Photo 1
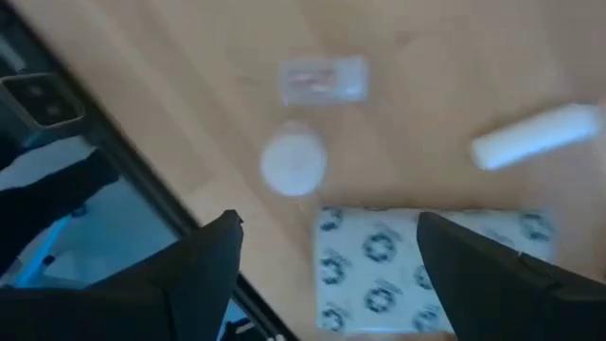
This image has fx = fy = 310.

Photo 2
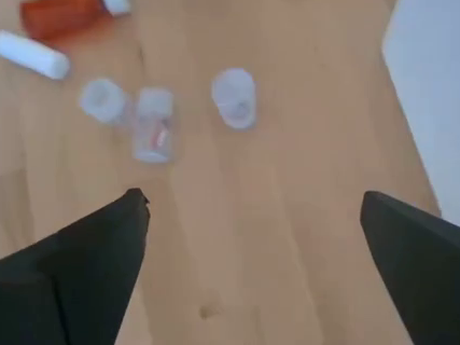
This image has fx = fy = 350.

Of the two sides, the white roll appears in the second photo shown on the left.
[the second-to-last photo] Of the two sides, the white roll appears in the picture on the right.
